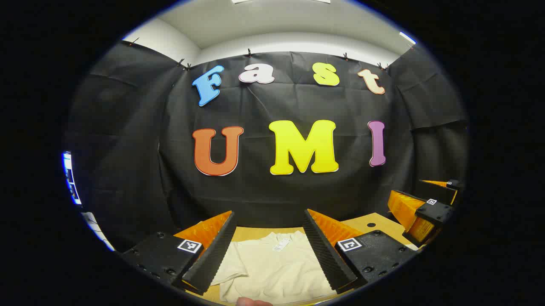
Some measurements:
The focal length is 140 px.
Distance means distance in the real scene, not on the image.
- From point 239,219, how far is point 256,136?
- Approximately 0.484 meters
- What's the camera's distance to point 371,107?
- Approximately 0.618 meters
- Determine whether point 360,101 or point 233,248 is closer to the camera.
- Point 233,248
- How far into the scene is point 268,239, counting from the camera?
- Approximately 0.489 meters
